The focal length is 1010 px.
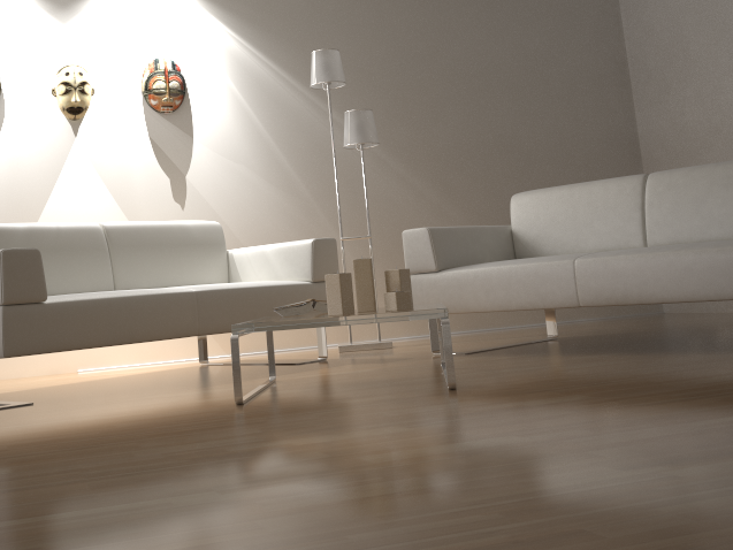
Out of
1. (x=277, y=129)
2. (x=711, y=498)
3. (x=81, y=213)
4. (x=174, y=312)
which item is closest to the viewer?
(x=711, y=498)

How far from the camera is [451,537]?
4.74 feet

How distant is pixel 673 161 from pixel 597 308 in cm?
108

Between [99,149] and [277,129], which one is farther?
[277,129]

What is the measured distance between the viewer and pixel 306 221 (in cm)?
609

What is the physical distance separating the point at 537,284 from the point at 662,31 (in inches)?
126

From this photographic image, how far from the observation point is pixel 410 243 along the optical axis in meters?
4.69

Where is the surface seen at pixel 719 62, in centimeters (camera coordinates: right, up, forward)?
(217, 130, 624)

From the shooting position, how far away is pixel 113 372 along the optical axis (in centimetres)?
533

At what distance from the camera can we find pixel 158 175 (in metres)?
5.76

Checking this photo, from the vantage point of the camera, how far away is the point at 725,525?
1.42 metres

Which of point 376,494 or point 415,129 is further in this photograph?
point 415,129

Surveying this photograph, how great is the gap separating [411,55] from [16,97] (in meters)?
2.48

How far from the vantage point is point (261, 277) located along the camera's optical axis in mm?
5020

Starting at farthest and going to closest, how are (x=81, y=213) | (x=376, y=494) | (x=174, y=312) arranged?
(x=81, y=213) → (x=174, y=312) → (x=376, y=494)

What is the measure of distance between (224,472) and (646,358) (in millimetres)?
2191

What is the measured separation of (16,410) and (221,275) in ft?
5.39

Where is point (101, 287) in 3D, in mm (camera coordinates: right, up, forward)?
(-1215, -58, 4628)

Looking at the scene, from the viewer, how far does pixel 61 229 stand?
4564 millimetres

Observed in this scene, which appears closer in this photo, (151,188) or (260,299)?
(260,299)

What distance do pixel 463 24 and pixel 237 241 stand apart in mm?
2114

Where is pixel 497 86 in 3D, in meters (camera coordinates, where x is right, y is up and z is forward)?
(0.87, 1.24, 6.63)

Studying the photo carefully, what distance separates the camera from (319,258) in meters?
4.82
